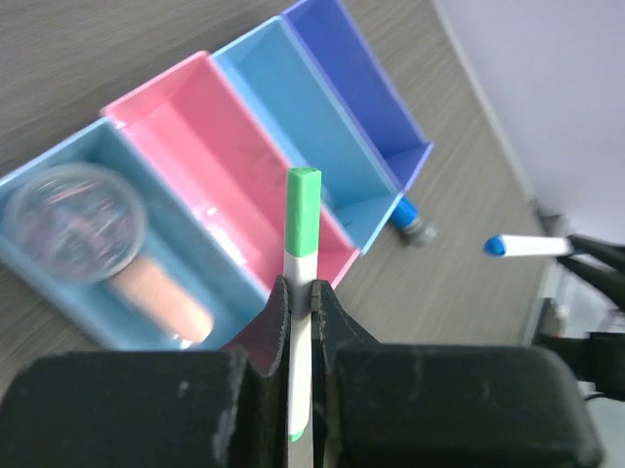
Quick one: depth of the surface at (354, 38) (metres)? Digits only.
0.326
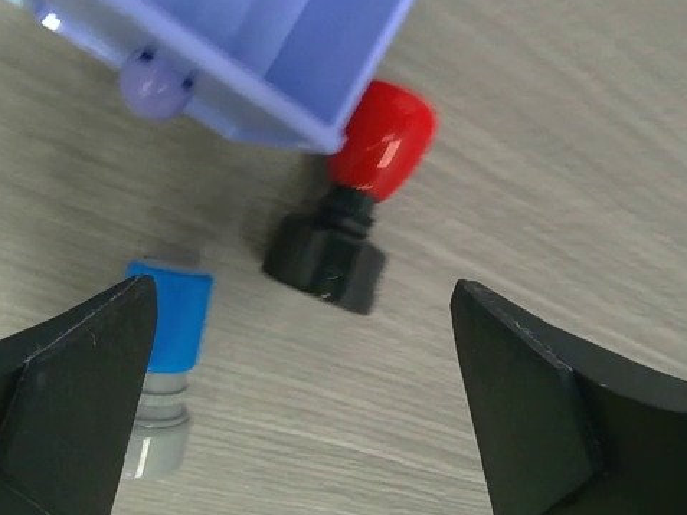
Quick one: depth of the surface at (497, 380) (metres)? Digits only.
0.118
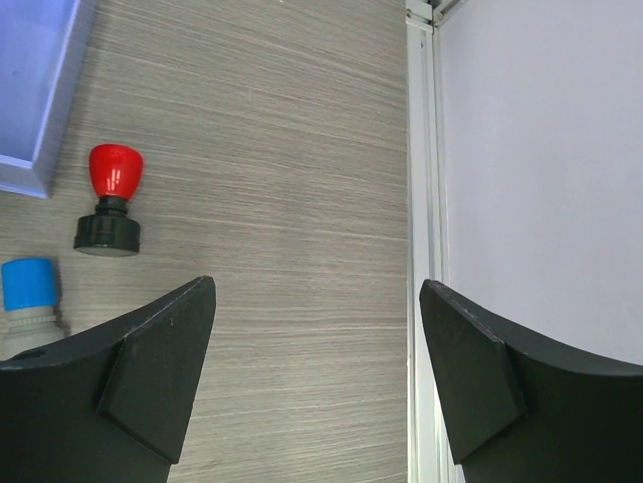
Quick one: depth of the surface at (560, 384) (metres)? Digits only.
0.062
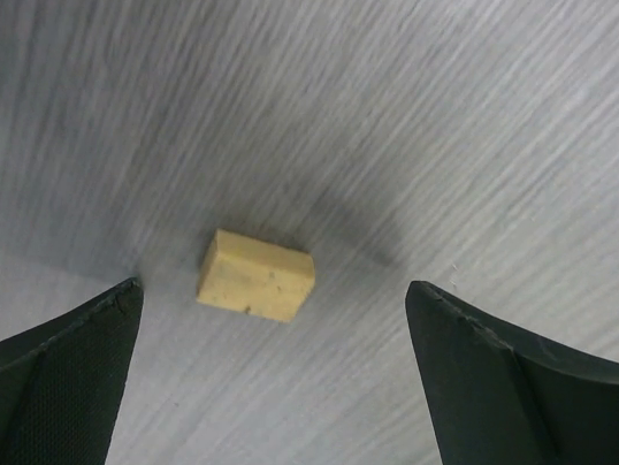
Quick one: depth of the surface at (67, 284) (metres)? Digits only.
0.146
